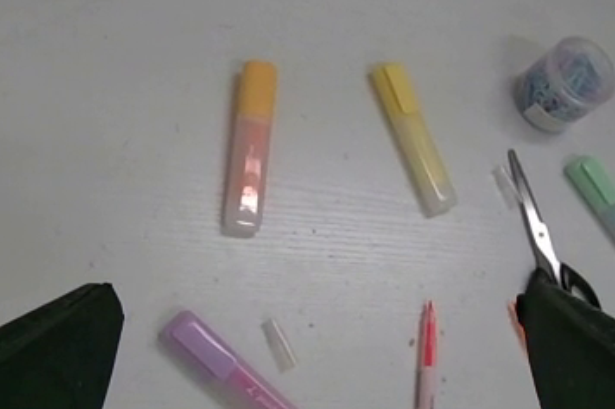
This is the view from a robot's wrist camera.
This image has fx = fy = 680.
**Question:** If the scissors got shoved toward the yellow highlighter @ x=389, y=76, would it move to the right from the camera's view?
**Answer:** no

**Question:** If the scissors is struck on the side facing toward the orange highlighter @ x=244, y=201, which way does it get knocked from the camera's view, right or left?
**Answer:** right

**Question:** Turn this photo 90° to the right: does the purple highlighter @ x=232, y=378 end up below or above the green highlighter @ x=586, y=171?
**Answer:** above

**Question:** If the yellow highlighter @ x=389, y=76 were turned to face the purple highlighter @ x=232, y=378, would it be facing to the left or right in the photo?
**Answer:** left

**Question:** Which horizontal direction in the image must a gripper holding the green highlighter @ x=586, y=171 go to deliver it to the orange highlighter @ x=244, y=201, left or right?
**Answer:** left

